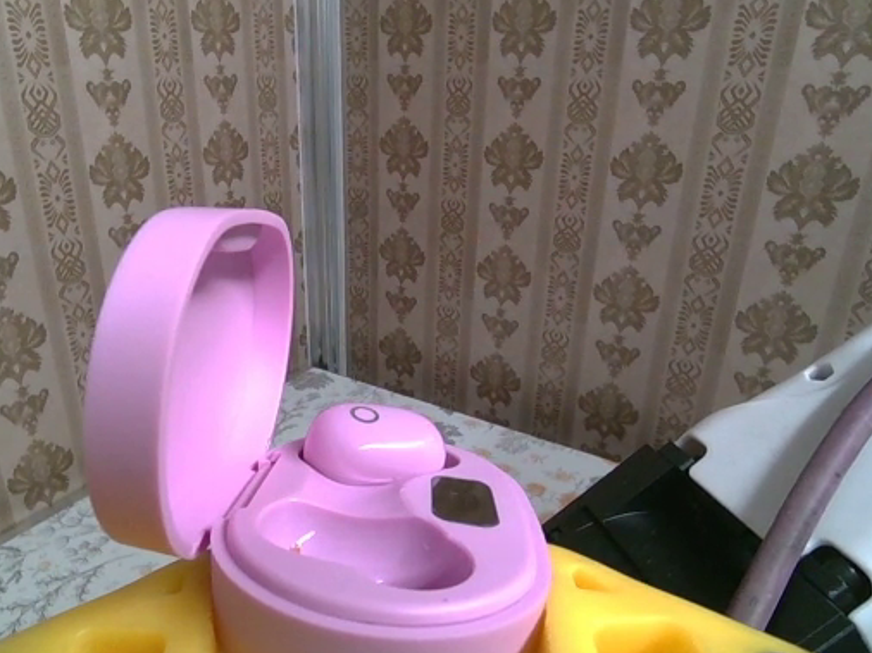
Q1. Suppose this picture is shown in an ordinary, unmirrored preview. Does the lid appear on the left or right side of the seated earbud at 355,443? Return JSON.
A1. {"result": "left"}

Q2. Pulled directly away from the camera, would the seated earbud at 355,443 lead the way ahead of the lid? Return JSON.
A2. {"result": "yes"}

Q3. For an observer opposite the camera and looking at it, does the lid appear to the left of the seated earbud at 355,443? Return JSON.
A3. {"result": "no"}

